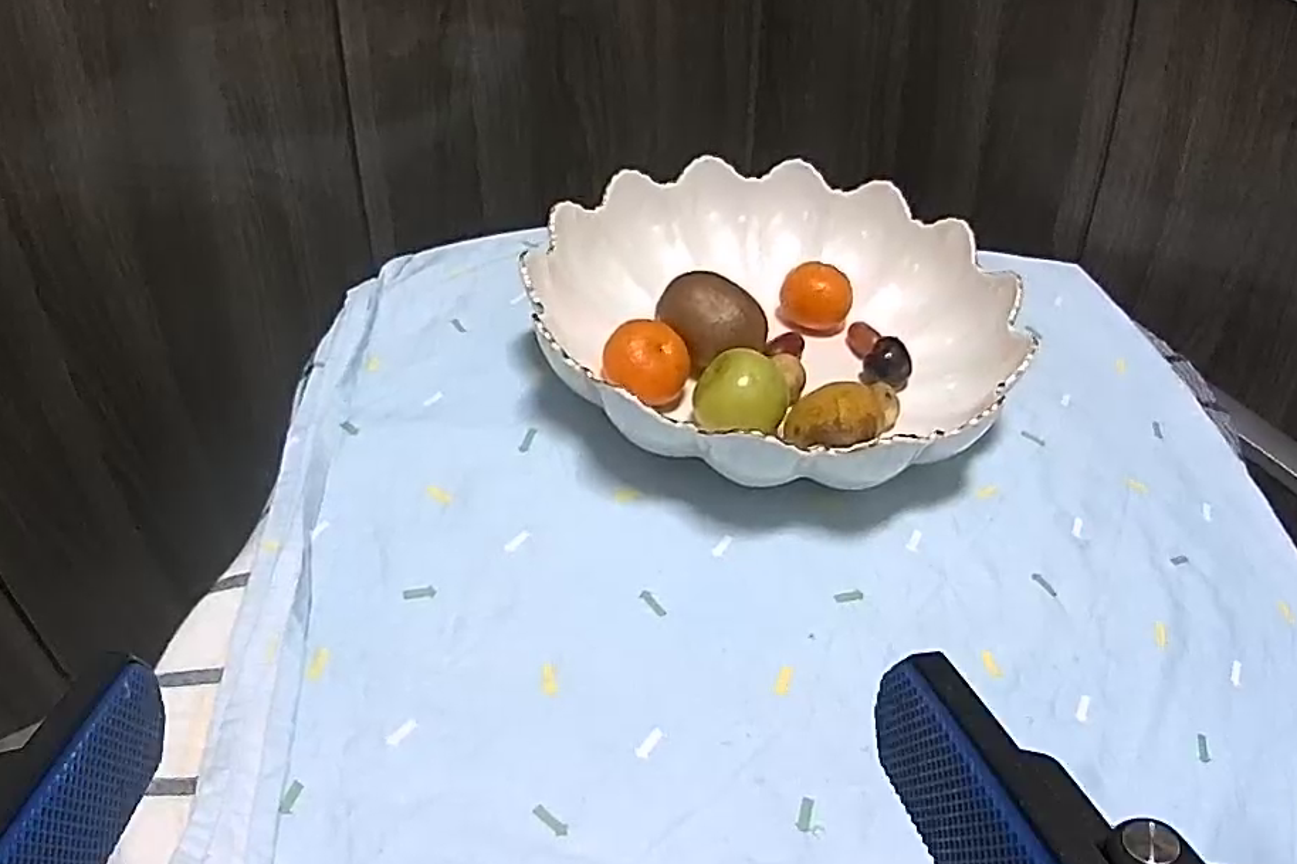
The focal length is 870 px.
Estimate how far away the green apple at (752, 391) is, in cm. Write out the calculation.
Actual size: about 4.6 cm
Edges: (696, 389), (788, 393)
Size in pixels = sqrt((788 - 696)^2 + (393 - 389)^2) = 92 px
Depth = focal length * actual size / size in pixels = 870 * 4.6 / 92 = 43.5 cm
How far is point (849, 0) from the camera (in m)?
0.69
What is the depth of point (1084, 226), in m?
0.58
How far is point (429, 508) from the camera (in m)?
0.42
